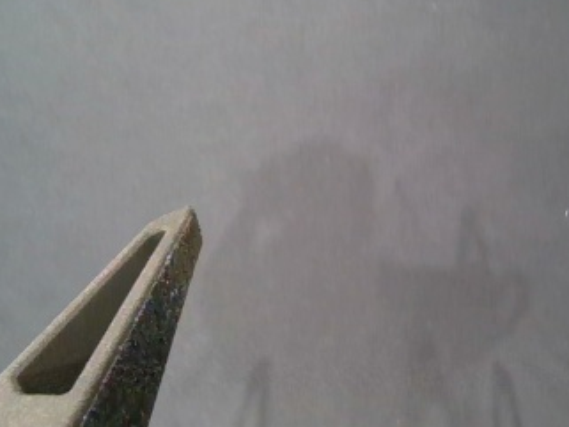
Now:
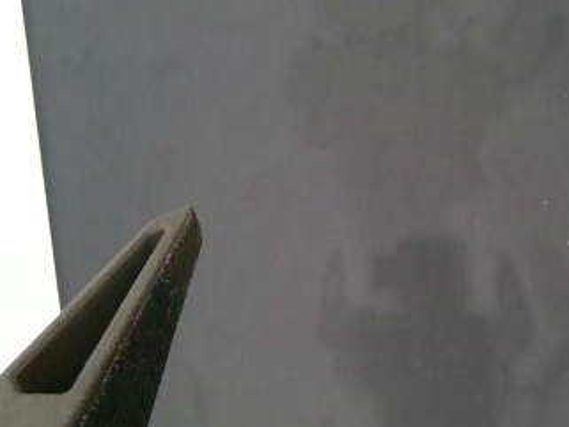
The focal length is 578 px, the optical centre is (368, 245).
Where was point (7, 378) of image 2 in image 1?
on the gripper
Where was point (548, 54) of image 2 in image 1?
out of view
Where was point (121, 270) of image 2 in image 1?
on the gripper
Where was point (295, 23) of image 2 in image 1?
out of view
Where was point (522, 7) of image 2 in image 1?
out of view
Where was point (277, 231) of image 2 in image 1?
[110, 34]
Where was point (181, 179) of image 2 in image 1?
out of view
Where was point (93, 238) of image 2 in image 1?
out of view
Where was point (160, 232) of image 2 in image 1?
on the gripper
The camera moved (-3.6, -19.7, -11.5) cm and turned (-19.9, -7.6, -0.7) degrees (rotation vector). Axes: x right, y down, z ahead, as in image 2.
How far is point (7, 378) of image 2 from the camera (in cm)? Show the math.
In image 1: it moves with the camera, so can't triangulate
Depth ≈ 7.8 cm
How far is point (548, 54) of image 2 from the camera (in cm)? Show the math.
In image 1: out of view, so can't triangulate
Depth ≈ 34.8 cm
